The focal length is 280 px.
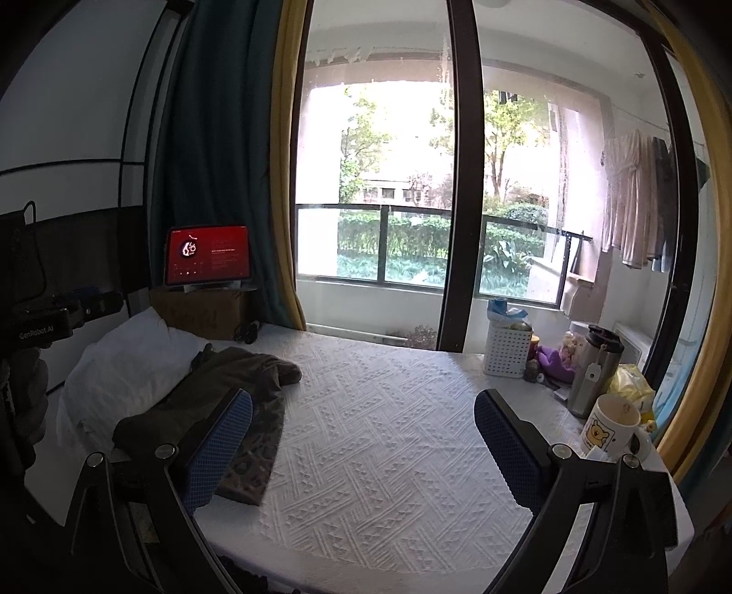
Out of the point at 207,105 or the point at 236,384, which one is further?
the point at 207,105

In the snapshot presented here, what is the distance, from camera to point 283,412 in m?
0.418

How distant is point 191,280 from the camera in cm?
60.5

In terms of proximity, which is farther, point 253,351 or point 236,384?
point 253,351

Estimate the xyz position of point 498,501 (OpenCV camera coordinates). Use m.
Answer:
(0.171, 0.239, 0.267)

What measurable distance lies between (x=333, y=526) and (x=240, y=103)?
817mm

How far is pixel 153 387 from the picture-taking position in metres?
0.394

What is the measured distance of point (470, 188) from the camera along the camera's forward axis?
58.4 cm

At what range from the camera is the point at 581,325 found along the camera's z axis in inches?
19.39

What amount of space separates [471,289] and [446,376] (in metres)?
0.230

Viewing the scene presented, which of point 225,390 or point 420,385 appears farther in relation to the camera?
point 420,385

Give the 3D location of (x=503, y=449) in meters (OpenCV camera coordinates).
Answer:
(0.050, 0.049, 0.083)

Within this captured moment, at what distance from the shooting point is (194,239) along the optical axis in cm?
62.9

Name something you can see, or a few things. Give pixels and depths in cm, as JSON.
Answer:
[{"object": "white pillow", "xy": [124, 366], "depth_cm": 39.3}]

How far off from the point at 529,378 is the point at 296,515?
0.522 m

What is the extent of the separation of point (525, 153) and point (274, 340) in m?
1.620

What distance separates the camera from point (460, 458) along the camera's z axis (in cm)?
35.2

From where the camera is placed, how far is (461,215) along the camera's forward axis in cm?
60.9
